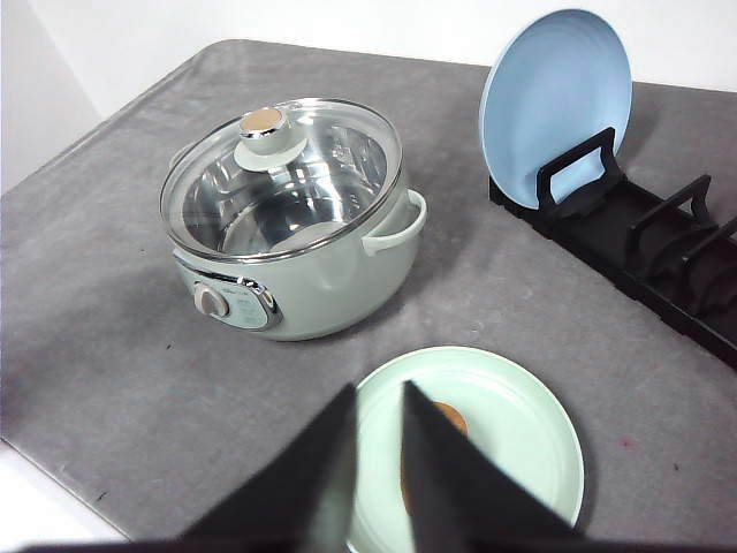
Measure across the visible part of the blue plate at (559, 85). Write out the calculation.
Physical size ≈ 19.0 cm
Edges: (484, 152), (624, 51)
Size in the image = √((624 − 484)² + (152 − 51)²) = 173 px
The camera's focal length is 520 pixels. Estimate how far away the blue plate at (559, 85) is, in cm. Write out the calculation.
Depth = focal length × physical size ÷ size in the image = 520 × 19.0 ÷ 173 = 57.1 cm
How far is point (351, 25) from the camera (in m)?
0.918
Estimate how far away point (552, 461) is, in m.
0.413
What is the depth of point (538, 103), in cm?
55.6
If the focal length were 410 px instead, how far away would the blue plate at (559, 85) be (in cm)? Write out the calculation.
Depth = focal length × physical size ÷ size in the image = 410 × 19.0 ÷ 173 = 45.0 cm
